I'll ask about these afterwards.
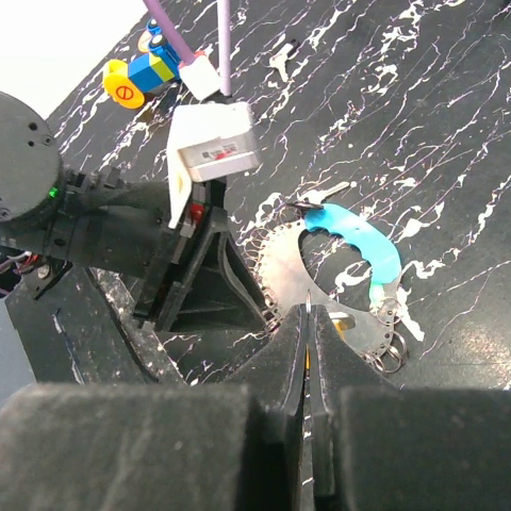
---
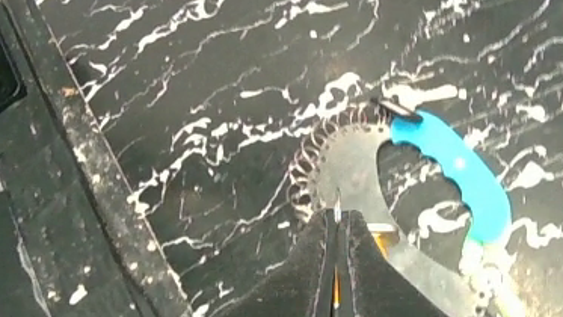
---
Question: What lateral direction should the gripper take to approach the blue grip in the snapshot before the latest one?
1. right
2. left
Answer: 1

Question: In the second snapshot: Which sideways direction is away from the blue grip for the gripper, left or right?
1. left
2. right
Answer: 1

